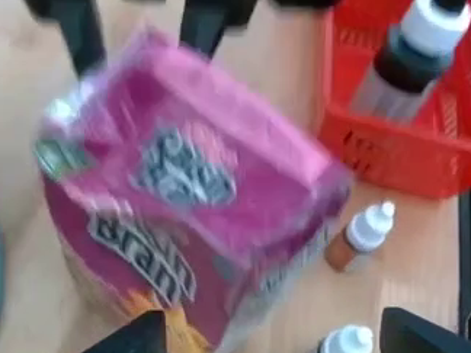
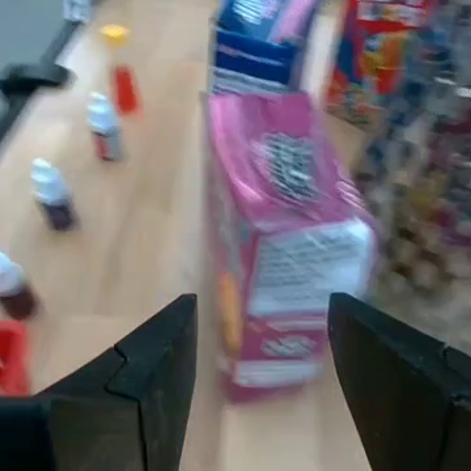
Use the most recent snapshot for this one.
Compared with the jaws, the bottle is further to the left in the image.
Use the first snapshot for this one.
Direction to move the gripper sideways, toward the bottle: right.
